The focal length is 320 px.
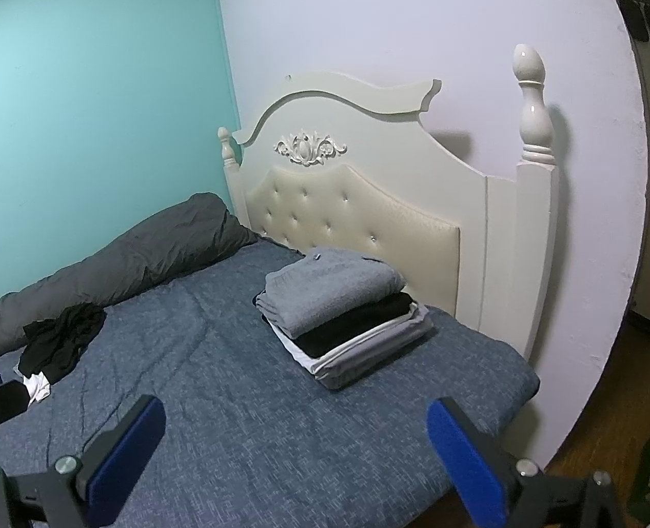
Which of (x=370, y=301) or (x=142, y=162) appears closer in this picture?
(x=370, y=301)

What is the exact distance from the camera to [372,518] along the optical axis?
315 millimetres

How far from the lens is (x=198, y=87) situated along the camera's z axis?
1.302 m

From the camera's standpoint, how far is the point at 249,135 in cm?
116.9

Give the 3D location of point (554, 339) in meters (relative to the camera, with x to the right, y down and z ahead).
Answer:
(0.511, 0.142, 0.552)

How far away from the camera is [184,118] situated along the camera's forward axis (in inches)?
51.74

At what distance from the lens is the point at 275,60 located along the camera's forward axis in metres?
1.034

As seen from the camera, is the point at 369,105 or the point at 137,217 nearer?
the point at 369,105

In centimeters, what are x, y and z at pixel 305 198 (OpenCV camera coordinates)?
(-6.1, -21.3, 101.4)

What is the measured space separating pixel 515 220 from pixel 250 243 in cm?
106.1

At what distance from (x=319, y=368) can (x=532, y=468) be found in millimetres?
466

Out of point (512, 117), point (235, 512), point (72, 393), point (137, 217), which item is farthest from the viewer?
point (137, 217)

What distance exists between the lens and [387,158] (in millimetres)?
701

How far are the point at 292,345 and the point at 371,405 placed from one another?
0.643 ft

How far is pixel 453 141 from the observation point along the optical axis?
637 mm

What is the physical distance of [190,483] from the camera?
1.250ft

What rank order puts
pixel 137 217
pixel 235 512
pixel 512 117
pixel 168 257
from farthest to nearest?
pixel 137 217, pixel 168 257, pixel 512 117, pixel 235 512

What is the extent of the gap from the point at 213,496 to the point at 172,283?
0.953 meters

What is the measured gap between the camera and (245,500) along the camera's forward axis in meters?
0.349

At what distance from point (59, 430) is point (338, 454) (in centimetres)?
65.7

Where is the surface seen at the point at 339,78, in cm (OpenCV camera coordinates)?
(4.4, -46.3, 69.2)

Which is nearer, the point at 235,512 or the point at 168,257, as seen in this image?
the point at 235,512

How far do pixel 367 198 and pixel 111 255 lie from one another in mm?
1025
